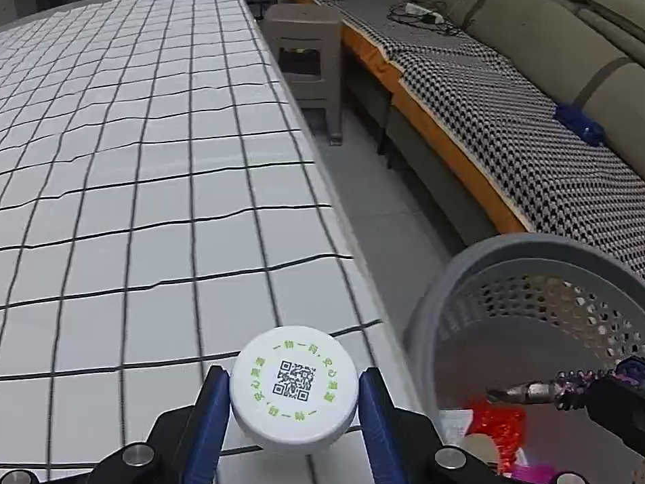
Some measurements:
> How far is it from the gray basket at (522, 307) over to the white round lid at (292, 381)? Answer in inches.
11.7 inches
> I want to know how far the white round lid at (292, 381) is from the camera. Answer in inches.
4.5 inches
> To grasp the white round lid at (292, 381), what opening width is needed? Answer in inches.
1.4 inches
